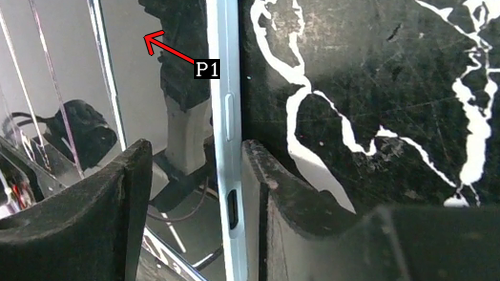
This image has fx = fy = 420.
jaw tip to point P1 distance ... 45mm
